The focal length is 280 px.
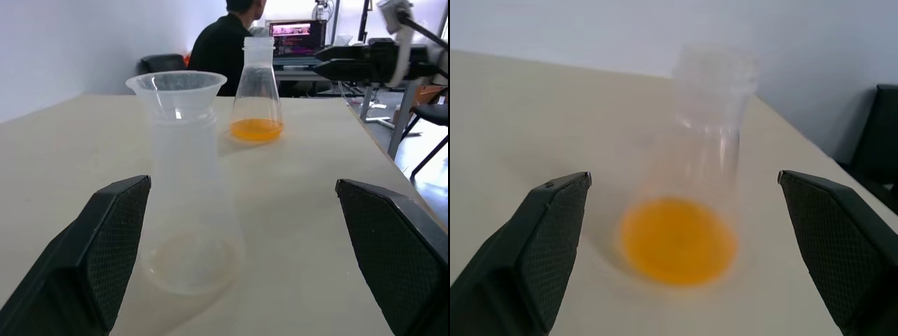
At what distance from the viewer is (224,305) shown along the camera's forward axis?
0.19m

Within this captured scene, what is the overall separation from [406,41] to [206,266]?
1.040ft

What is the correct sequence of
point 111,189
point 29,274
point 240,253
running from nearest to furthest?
point 29,274 < point 111,189 < point 240,253

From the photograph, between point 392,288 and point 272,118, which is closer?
point 392,288

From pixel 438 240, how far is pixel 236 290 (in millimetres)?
167

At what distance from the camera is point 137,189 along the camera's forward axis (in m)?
0.09

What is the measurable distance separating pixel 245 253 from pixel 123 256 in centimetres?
17.4

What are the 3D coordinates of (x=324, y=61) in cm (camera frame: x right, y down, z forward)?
(13.6, -14.6, 37.0)

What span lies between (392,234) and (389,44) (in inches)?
12.90

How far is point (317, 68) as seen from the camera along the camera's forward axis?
35.3cm

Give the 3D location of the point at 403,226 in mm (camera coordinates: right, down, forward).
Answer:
(44, 14, 66)

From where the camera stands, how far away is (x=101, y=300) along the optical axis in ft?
0.21

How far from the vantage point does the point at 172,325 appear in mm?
180

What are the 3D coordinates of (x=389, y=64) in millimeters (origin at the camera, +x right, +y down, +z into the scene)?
(194, -124, 318)

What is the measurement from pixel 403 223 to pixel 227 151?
39.7cm

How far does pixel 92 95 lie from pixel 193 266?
76.6cm

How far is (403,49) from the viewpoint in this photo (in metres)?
0.30

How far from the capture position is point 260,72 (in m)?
0.40

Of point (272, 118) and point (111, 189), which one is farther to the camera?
point (272, 118)

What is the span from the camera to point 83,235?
6.1 cm

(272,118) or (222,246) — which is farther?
(272,118)

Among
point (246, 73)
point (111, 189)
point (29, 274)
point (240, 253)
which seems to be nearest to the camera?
point (29, 274)

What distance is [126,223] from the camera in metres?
0.08
